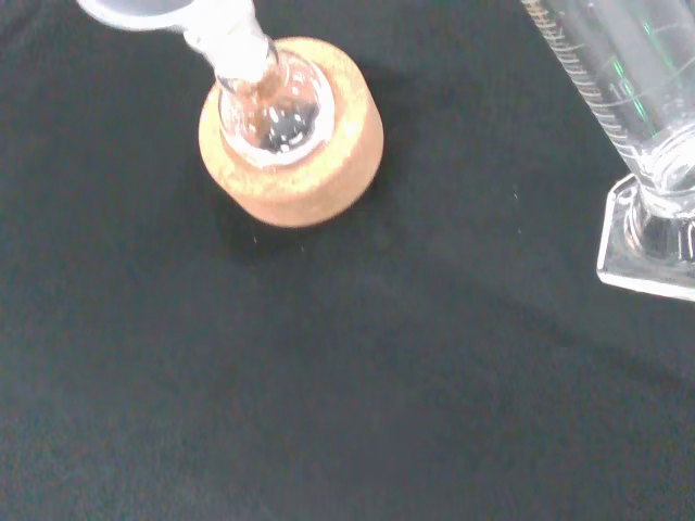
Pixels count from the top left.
Query: From this vantage point, how far off is pixel (293, 317)? Tell me briefly.
Result: 28.9 centimeters or so.
Query: Depth-wise, which is further back, pixel (555, 429) or pixel (15, 430)? Tell me briefly.
Result: It would be pixel (15, 430).
Query: Which has the larger distance to the camera, pixel (482, 25) or pixel (674, 436)? Tell me briefly.
Result: The more distant is pixel (482, 25).
